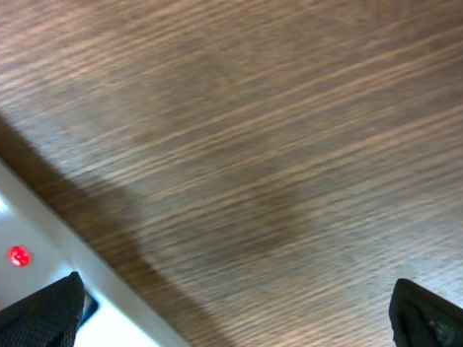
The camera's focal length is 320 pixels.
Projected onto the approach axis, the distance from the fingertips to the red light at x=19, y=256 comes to 1.1 centimeters.
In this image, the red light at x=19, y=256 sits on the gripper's left.
